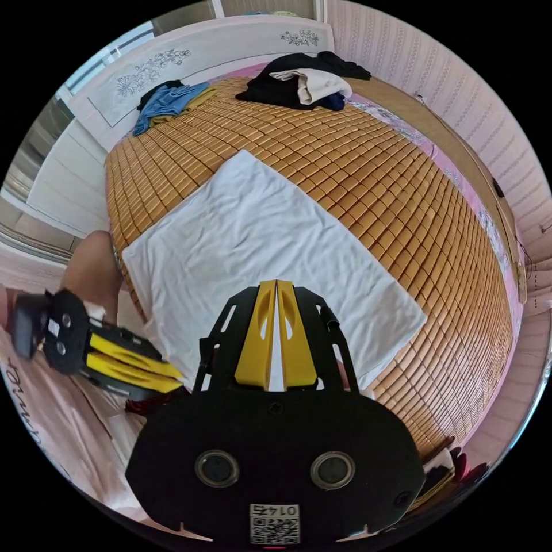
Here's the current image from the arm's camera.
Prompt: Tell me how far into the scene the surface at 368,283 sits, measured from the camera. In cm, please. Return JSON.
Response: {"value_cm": 21.3}

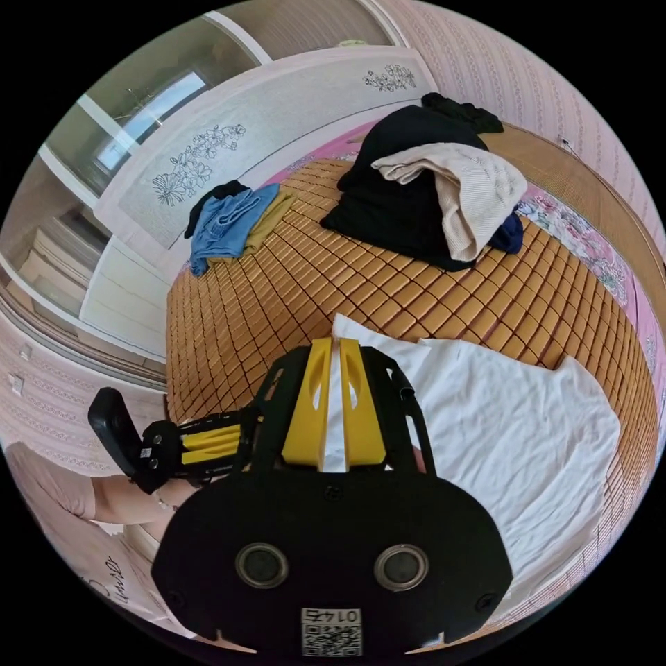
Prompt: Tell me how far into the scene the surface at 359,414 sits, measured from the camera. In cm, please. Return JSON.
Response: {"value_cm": 7.2}

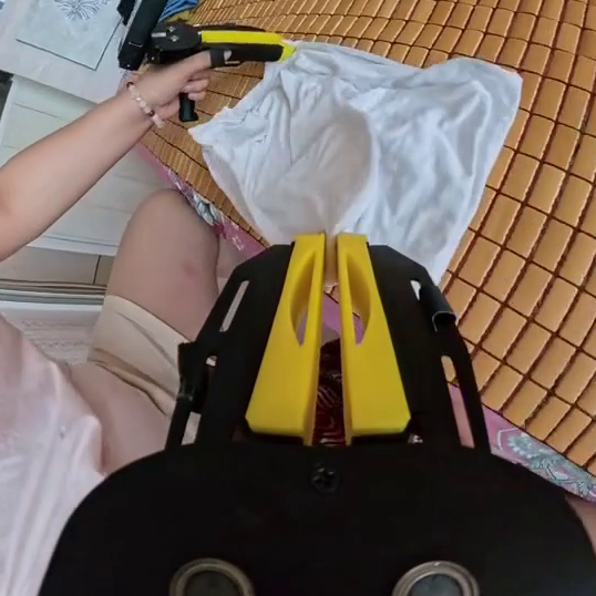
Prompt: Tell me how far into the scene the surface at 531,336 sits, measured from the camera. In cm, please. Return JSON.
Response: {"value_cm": 18.7}

